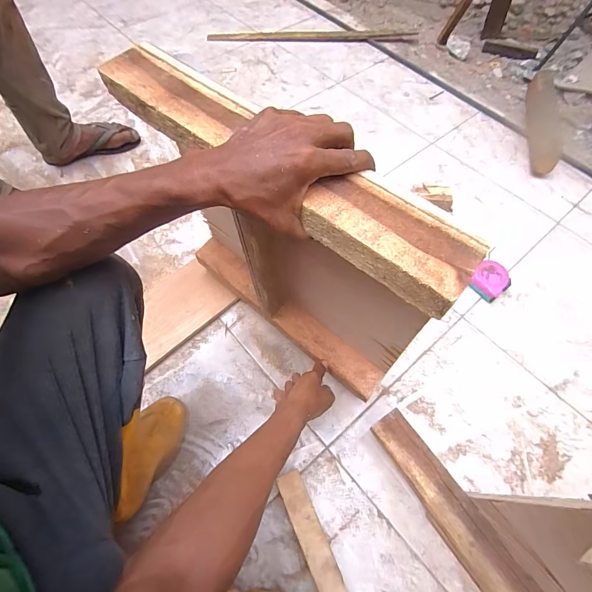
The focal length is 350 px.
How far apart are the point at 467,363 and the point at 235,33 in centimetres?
146.5

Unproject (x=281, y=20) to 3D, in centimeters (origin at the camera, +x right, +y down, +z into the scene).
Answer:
(-5.8, -111.9, 142.0)

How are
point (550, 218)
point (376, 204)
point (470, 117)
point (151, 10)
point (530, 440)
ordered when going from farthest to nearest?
point (151, 10) > point (470, 117) > point (550, 218) > point (530, 440) > point (376, 204)

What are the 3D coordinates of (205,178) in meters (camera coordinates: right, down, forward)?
(-0.072, -0.093, 0.278)

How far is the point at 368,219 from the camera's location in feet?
0.931

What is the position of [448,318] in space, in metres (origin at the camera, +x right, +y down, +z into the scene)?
(0.329, 0.048, 0.753)

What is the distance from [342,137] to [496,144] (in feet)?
3.184

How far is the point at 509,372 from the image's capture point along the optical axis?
27.53 inches

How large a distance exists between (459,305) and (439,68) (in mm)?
962

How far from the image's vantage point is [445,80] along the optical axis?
1.200 metres

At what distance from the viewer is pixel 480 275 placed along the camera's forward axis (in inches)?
29.95

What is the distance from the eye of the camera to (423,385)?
0.683m

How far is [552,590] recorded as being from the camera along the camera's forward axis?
1.452 ft

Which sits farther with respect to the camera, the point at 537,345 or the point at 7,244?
the point at 537,345

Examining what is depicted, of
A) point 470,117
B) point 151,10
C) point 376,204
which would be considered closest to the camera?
point 376,204

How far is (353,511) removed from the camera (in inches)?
22.79

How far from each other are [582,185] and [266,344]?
0.951 metres

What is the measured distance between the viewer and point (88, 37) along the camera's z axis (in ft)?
4.403

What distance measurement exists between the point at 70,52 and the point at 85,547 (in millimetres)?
1638

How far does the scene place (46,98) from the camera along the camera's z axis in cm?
81.3

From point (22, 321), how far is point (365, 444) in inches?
21.42

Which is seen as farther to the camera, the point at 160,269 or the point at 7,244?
the point at 160,269

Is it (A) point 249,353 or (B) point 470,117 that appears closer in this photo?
(A) point 249,353
